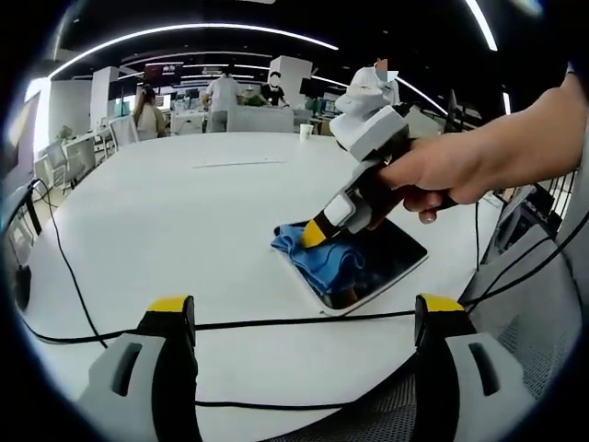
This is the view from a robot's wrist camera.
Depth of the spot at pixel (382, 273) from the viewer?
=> About 246 millimeters.
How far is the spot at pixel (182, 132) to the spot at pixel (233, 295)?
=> Best guess: 3097 millimeters.
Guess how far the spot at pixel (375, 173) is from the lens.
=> I'd say 169 millimeters.
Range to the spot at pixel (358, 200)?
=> It's 181 millimeters away.
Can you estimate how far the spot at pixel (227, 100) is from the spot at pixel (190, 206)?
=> I get 2259 millimeters.
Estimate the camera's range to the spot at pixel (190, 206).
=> It's about 325 millimeters away.
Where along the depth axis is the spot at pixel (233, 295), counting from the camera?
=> Estimated at 193 millimeters.
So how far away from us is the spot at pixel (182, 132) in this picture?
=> 2322 millimeters from the camera.
